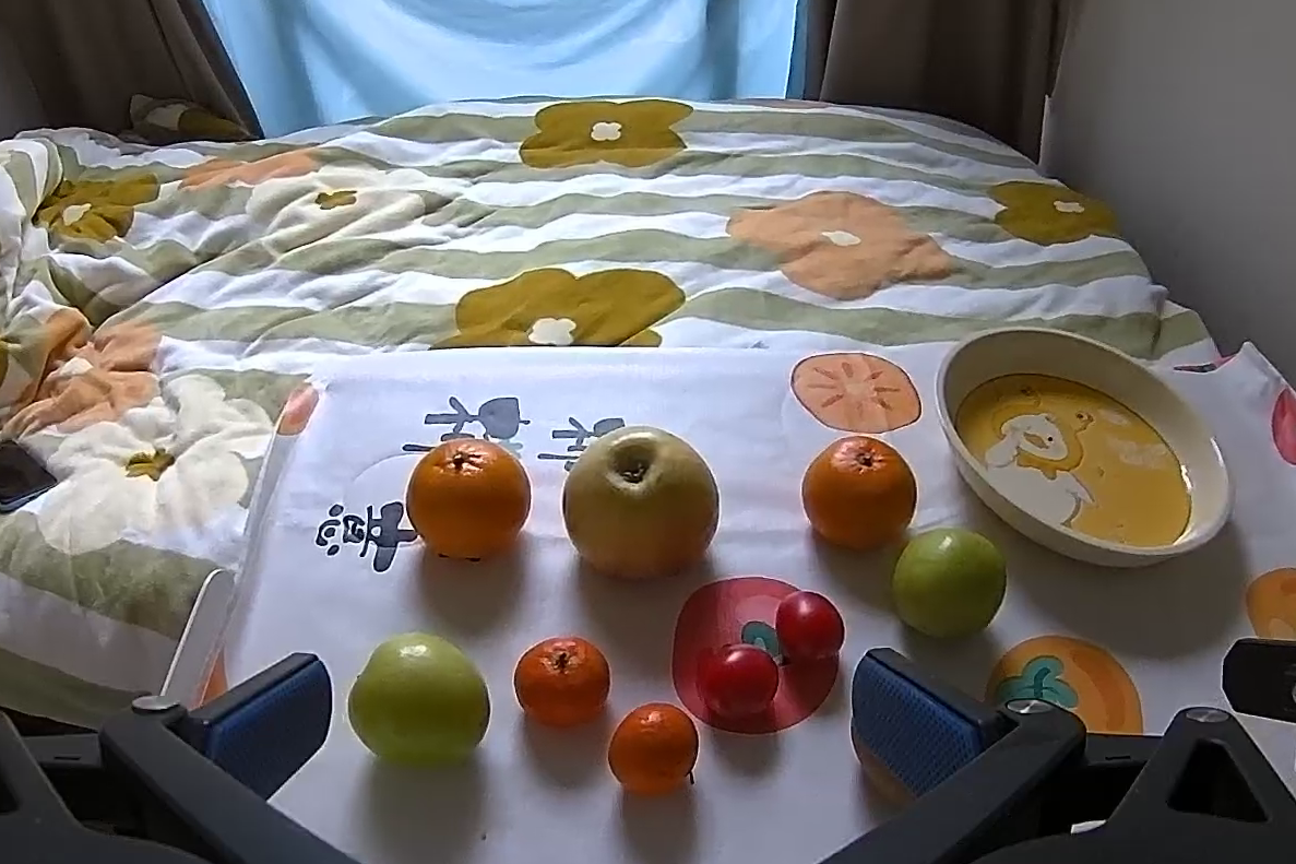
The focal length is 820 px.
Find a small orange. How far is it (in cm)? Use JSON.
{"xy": [857, 488], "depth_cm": 38.4}
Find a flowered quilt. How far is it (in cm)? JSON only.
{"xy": [99, 300], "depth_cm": 97.6}
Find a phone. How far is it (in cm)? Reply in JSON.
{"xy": [2, 469], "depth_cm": 75.6}
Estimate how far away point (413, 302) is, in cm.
95.5
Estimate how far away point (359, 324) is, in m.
0.936
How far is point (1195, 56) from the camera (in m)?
0.895
